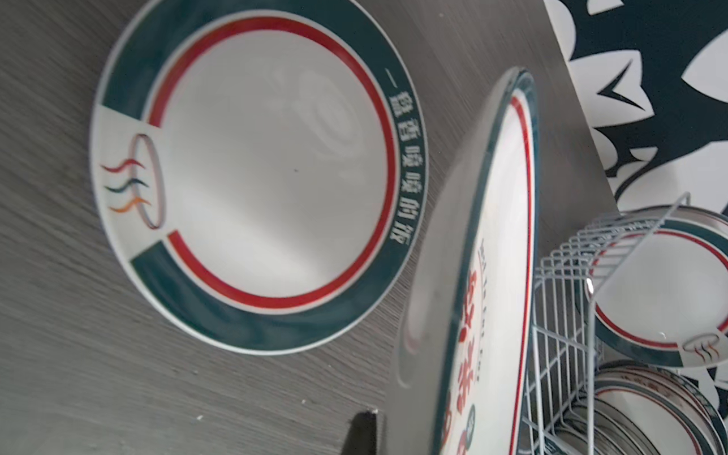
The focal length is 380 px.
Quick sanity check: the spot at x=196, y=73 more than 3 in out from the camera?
Yep.
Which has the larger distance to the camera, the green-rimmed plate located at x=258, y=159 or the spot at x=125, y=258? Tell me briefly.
The green-rimmed plate located at x=258, y=159 is farther.
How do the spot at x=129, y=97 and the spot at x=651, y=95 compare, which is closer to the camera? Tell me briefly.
The spot at x=129, y=97 is closer.
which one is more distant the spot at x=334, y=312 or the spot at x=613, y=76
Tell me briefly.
The farther one is the spot at x=613, y=76.
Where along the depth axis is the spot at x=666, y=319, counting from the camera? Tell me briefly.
It's 18.7 in away.
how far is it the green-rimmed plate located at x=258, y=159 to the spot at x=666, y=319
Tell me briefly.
It comes to 21.4 in.
